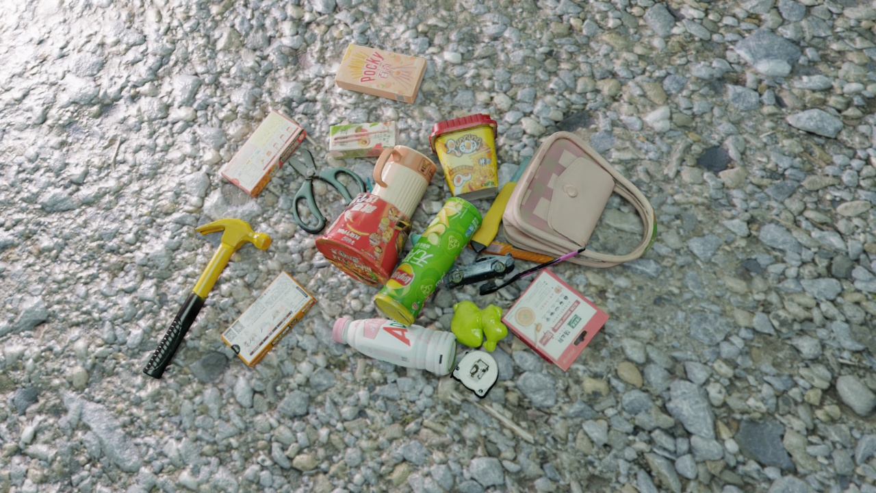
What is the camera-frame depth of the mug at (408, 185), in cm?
105.9
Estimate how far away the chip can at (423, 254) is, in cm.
99.5
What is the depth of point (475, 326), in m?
0.973
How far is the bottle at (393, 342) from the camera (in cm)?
99.7
